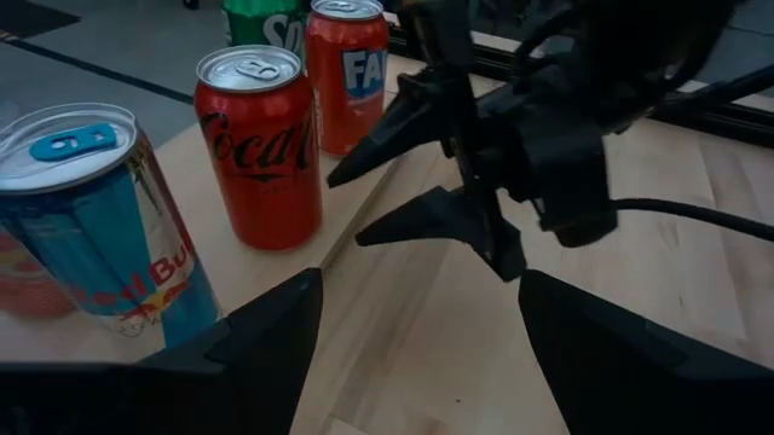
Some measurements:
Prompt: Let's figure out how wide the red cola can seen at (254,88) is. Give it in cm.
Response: ~6 cm

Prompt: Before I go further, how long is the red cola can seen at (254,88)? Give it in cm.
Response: ~13 cm

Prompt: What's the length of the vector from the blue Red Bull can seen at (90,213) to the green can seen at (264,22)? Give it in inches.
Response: ~9 in

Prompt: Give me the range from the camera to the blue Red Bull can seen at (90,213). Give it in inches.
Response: ~5 in

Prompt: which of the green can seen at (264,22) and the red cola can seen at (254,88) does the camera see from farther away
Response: the green can

